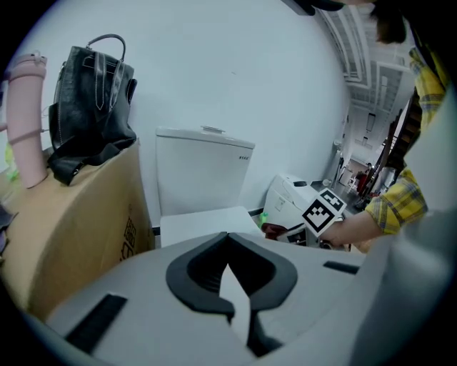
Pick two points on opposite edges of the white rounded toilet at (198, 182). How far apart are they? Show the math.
True size ~ 34.0 cm
Edges: (157, 187), (244, 178)
Size in the image = sqrt((244 - 157)**2 + (187 - 178)**2) = 87 px
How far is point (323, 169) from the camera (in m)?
1.674
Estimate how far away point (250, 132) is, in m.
0.617
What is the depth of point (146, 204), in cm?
50.2
